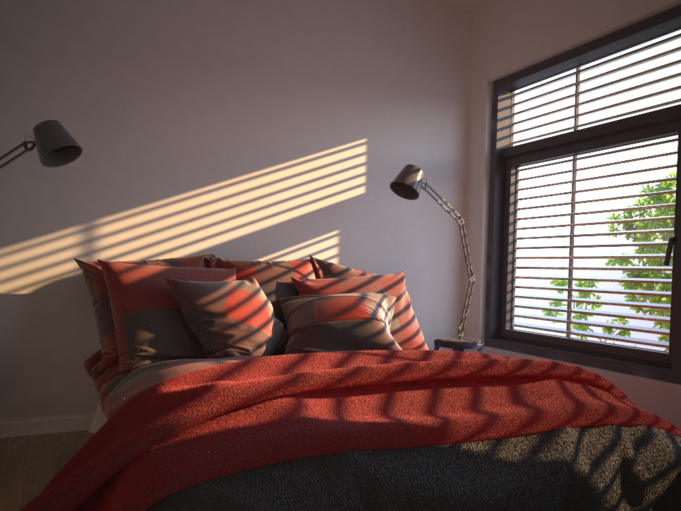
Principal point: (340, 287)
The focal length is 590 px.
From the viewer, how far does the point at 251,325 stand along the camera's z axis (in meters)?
2.87

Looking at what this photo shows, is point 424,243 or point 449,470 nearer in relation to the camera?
point 449,470

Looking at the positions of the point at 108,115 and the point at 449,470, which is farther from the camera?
the point at 108,115

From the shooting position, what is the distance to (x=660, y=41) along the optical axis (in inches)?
128

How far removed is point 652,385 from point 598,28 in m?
2.04

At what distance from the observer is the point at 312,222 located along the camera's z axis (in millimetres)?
3936

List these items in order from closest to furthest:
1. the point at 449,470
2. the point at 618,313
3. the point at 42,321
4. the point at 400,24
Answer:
the point at 449,470, the point at 42,321, the point at 618,313, the point at 400,24

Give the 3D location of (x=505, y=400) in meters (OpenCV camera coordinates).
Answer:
(0.57, 0.39, 2.06)

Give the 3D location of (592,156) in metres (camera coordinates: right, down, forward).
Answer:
(1.56, -0.82, 3.65)

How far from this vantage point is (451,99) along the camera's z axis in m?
4.38

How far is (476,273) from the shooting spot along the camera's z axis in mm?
4379

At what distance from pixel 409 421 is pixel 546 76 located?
10.3 ft

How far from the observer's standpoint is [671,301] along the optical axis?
123 inches

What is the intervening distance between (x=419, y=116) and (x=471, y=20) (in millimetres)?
888

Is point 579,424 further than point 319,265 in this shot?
No

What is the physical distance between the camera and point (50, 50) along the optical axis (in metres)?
3.22

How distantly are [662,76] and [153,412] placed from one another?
3140 mm

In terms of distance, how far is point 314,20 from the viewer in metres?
3.89

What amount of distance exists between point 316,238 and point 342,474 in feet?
8.38

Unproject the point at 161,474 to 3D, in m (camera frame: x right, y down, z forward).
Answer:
(-0.44, 0.46, 1.46)

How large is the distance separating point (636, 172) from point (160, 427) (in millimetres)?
3006

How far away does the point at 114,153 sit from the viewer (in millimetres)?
3384

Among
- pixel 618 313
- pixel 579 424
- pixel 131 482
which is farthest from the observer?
pixel 618 313
